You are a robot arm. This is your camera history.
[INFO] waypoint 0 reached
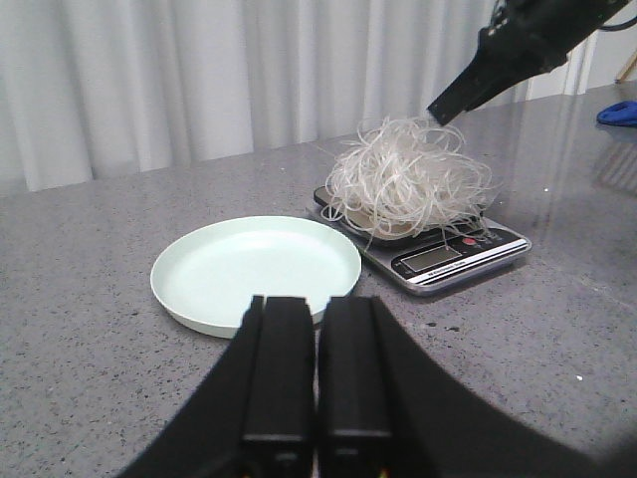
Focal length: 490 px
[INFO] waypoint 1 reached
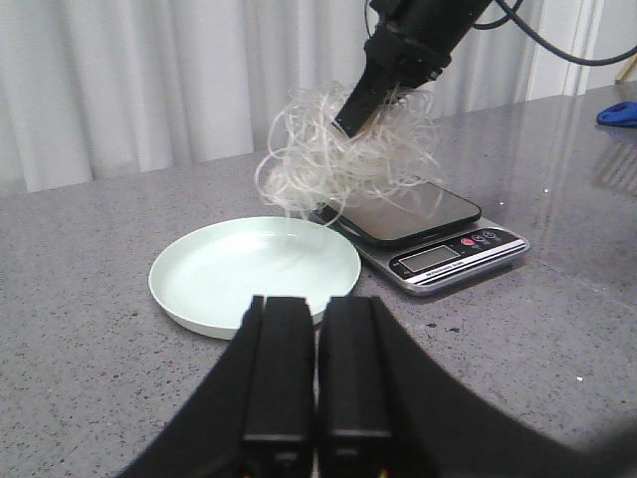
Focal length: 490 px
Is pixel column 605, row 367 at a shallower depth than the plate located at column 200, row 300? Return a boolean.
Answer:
True
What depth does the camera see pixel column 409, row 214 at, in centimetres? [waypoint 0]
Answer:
~43.0 cm
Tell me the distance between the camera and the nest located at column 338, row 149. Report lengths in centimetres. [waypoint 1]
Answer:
~40.0 cm
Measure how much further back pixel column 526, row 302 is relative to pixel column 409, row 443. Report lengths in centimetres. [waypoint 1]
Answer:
~34.4 cm
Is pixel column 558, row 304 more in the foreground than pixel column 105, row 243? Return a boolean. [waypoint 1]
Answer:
True
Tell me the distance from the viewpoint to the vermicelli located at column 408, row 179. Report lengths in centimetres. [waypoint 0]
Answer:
~43.0 cm
